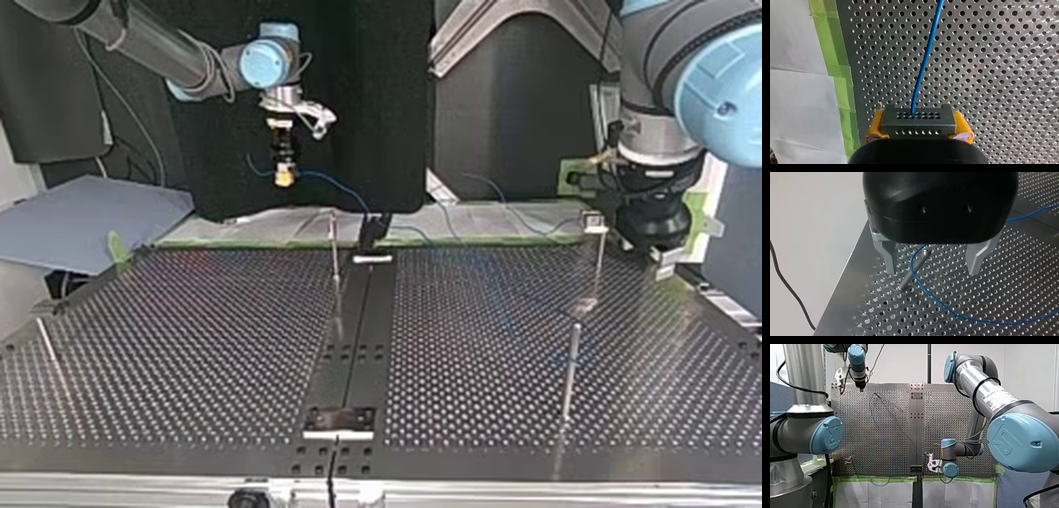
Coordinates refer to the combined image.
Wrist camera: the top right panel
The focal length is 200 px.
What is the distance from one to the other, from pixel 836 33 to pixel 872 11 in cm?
8.5

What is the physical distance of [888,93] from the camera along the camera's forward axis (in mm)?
435

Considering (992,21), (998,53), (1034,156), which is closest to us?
(992,21)

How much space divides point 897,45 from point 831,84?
0.574 feet

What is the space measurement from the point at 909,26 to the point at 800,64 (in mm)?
247

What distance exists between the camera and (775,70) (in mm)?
454

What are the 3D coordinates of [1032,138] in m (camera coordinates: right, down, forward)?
(0.244, 0.106, 0.431)

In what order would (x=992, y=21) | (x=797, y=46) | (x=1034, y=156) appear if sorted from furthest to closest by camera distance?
(x=1034, y=156)
(x=797, y=46)
(x=992, y=21)

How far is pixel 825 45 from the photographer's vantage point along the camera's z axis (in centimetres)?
39.8

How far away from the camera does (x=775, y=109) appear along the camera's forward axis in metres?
0.53

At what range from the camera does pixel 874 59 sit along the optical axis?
1.303 ft

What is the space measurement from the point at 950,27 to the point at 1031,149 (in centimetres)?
31.7

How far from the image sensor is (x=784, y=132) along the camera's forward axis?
1.865 feet

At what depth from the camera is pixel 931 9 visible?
337 mm

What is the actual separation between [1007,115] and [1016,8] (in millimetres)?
202

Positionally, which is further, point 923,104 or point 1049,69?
point 923,104

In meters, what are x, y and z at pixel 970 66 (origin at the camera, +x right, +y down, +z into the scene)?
(0.101, -0.040, 0.374)

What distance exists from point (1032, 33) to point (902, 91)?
0.830ft

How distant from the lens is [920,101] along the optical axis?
1.406 feet

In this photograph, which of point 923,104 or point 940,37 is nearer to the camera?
point 940,37

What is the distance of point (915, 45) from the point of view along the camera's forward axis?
371 millimetres

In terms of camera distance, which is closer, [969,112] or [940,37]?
[940,37]

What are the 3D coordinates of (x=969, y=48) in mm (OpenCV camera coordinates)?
(94, -69, 359)
